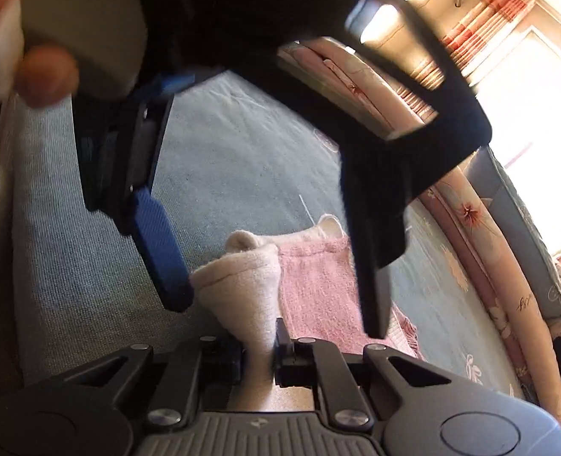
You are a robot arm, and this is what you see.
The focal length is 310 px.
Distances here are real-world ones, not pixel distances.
The estimated distance from the spot at (221,28) to the spot at (461,318) is 65.1 cm.
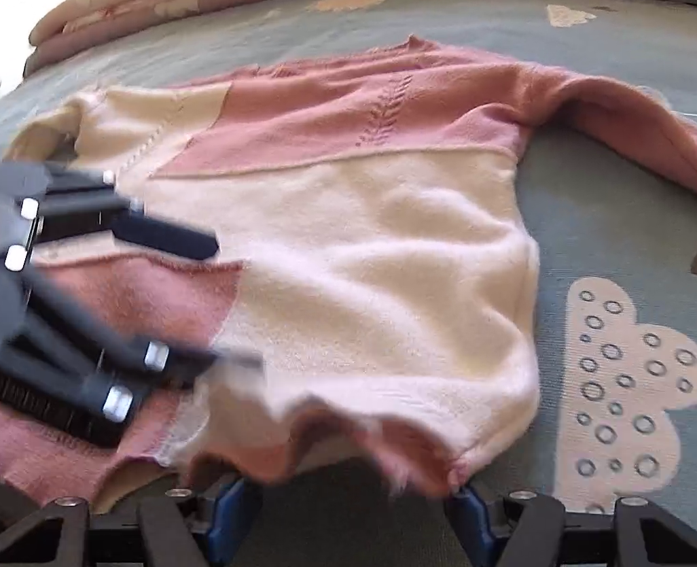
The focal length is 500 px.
The estimated distance from the spot at (664,504) to the spot at (560,406) is 5.9 cm.
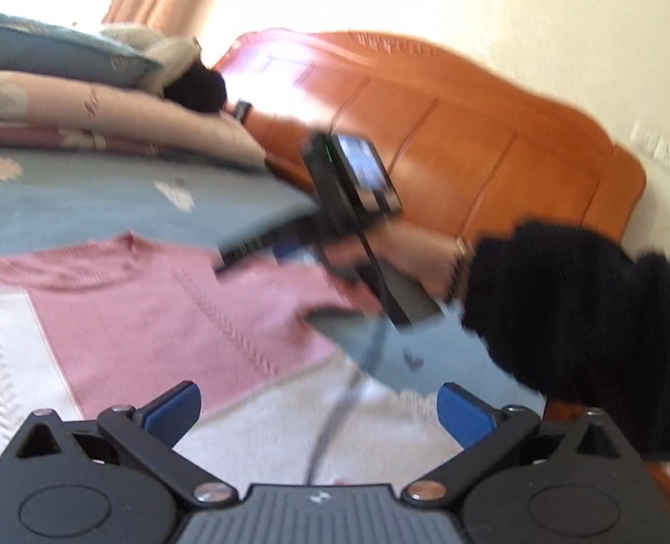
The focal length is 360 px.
The estimated distance from the spot at (476,388) to the spot at (245,525) is 51.1 cm.
